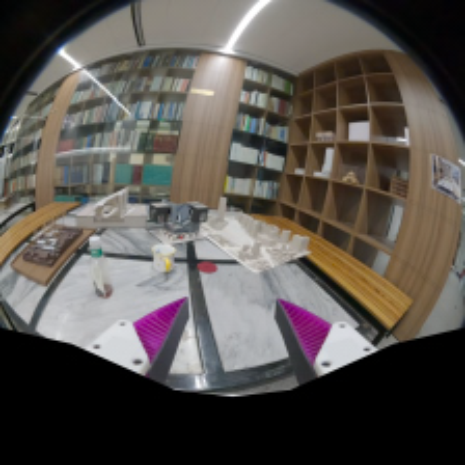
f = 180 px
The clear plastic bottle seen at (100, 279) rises 20.2 cm from the table.
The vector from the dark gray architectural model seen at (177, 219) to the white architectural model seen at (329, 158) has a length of 186.6 cm.
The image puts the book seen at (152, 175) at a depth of 229.4 cm.
